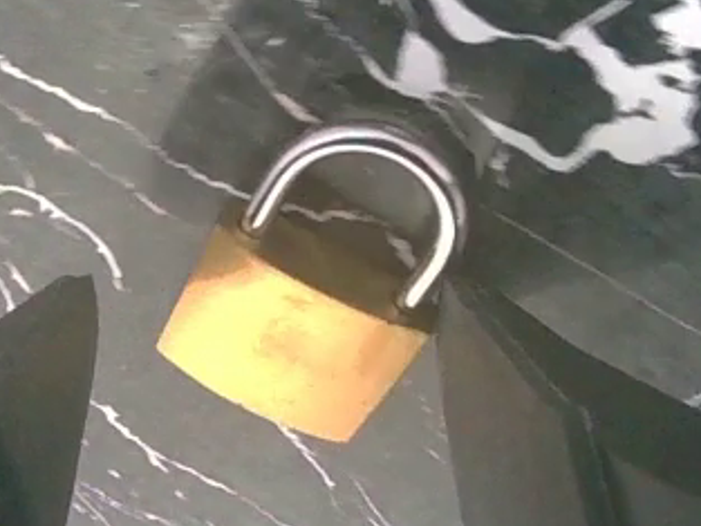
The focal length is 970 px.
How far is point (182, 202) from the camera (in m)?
0.16
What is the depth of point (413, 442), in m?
0.17
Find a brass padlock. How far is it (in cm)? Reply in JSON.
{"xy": [294, 350], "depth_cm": 14.4}
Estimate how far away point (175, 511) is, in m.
0.21
